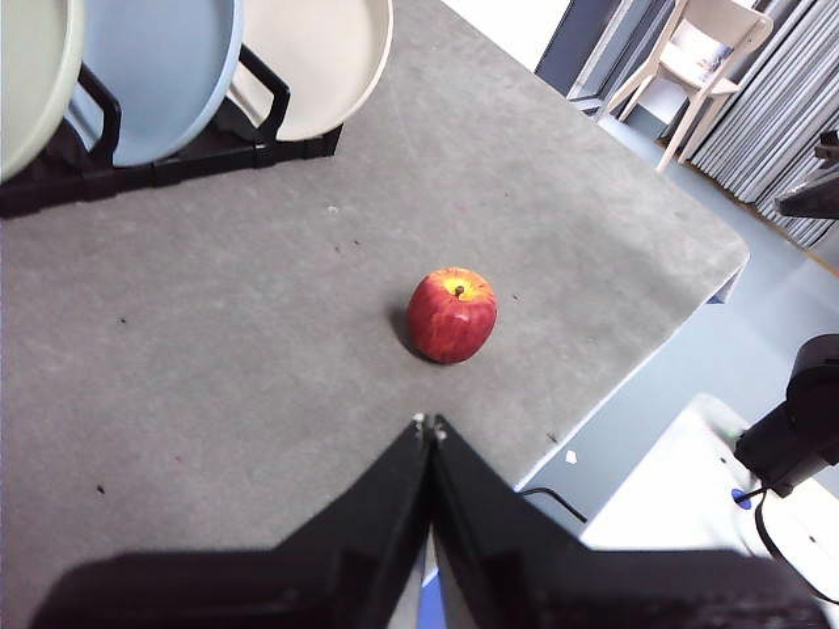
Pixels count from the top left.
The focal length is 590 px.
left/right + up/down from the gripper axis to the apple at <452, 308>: Right by 1 in and down by 3 in.
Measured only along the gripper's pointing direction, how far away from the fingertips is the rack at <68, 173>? 14 in.
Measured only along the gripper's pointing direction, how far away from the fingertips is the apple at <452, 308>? 12 in.
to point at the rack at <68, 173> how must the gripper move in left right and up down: Left by 11 in and up by 1 in.
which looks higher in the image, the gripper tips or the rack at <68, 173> The rack at <68, 173>.
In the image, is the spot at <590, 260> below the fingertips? No.
